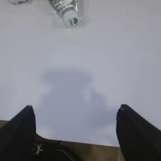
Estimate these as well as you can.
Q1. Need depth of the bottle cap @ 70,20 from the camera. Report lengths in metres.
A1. I'd say 0.344m.

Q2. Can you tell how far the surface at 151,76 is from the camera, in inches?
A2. 12.9in from the camera.

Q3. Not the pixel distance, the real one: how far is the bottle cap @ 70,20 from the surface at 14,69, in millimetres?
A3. The distance is about 156mm.

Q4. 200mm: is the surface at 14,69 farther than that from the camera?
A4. Yep

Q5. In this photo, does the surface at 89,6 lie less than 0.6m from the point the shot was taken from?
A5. Yep

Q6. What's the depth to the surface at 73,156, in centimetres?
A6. The surface at 73,156 sits about 91.0cm away.

